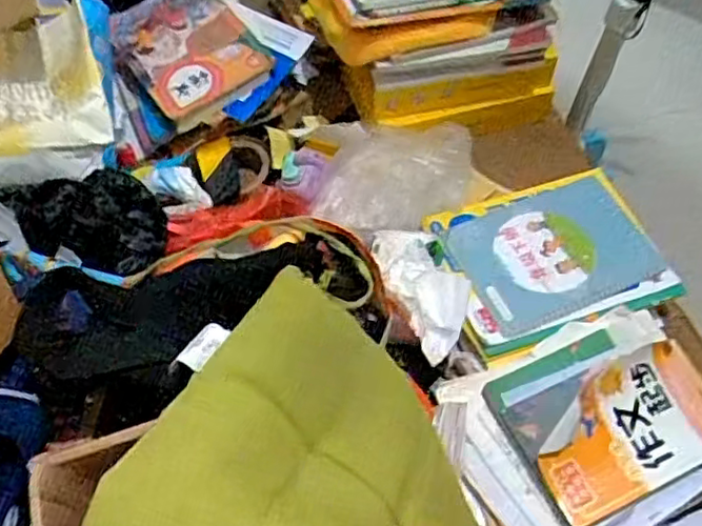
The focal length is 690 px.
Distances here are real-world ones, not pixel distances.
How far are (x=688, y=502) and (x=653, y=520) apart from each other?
0.050 metres

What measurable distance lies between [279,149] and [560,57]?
48.4cm

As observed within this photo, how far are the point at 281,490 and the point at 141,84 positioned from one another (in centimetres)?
85.1

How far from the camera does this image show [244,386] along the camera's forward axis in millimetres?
470

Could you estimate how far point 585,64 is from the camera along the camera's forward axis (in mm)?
1224

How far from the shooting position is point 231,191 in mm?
1017

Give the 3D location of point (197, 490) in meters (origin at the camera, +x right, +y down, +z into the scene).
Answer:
(-0.093, 0.138, 0.419)

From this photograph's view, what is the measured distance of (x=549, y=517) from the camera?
0.742m

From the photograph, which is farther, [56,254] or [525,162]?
[525,162]

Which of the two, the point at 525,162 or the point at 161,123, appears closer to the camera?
the point at 161,123

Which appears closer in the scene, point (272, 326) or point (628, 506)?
point (272, 326)

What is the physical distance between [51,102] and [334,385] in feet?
2.158

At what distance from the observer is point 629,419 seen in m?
0.775

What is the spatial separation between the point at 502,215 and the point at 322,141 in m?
0.295

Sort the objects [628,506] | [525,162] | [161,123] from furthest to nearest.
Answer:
1. [525,162]
2. [161,123]
3. [628,506]

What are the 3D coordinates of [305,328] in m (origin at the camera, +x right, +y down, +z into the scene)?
(-0.034, 0.049, 0.516)

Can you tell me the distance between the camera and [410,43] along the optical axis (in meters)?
1.002

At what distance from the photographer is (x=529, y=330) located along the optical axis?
88.0cm

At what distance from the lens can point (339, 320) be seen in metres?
0.536

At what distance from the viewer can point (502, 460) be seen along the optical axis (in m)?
0.774

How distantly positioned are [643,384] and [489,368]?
0.571ft

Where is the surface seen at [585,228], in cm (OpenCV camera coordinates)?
(33.1, -4.8, 97.2)

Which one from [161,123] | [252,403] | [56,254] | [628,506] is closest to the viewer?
[252,403]
